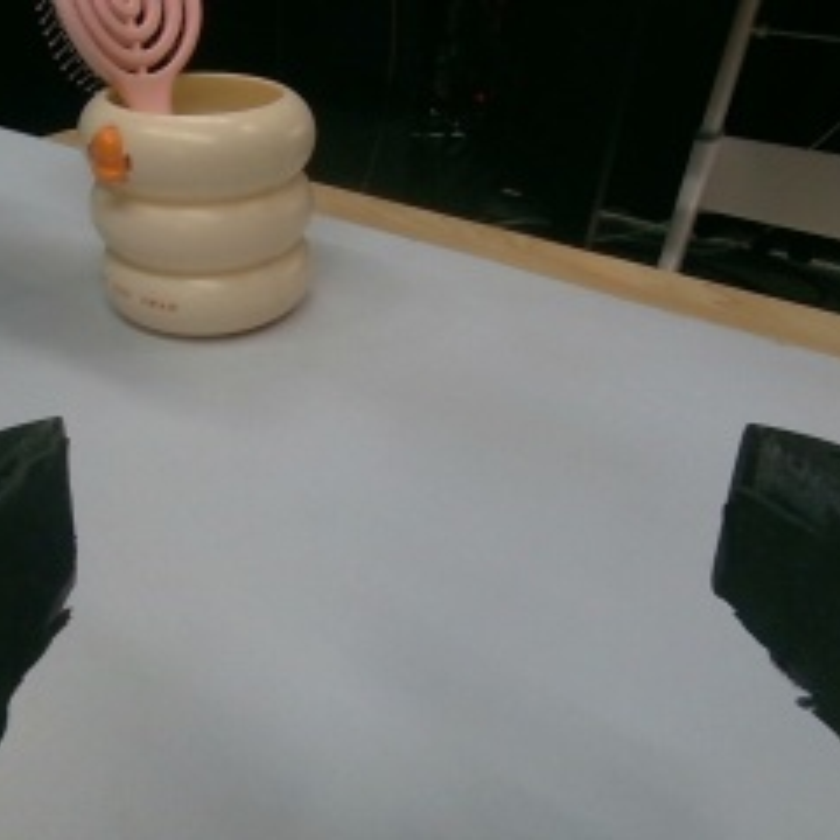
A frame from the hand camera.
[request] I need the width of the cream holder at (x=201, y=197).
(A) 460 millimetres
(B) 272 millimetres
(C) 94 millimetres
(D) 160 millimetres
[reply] (C) 94 millimetres
